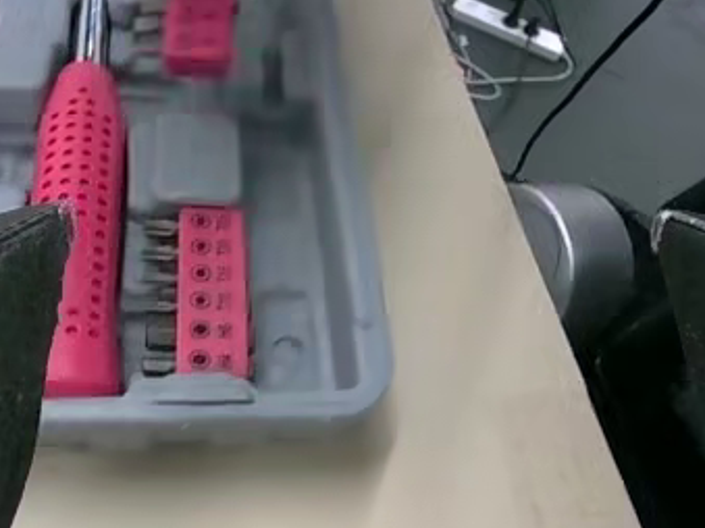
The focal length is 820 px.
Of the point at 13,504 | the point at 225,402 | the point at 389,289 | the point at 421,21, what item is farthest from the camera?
the point at 421,21

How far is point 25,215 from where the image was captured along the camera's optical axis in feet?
0.293

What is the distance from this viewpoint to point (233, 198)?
0.199 meters

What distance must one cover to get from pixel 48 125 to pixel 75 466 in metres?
0.088

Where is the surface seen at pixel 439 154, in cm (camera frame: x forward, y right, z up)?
(24.9, 2.6, 3.3)

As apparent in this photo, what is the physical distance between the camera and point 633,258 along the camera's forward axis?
406mm

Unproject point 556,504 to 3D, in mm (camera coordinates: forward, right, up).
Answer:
(184, 46, -54)

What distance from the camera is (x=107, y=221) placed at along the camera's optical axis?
7.51 inches

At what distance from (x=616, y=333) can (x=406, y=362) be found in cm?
21.0

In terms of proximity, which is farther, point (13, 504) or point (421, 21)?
point (421, 21)

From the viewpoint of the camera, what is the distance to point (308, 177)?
220 millimetres

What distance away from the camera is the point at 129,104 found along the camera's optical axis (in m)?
0.225

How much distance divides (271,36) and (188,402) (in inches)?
5.23

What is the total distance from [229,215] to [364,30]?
0.373 ft

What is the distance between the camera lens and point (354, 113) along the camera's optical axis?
0.250m

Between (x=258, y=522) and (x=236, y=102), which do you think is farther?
(x=236, y=102)

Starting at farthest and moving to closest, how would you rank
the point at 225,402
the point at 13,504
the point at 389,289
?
the point at 389,289 → the point at 225,402 → the point at 13,504

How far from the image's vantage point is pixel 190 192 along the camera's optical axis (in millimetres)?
197

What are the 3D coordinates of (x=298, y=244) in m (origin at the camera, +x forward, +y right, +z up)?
(0.207, -0.014, 0.005)

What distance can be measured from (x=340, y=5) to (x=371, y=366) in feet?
0.511

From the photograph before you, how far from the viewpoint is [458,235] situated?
0.752ft

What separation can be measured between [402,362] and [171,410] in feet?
0.195

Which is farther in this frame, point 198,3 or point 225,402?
point 198,3
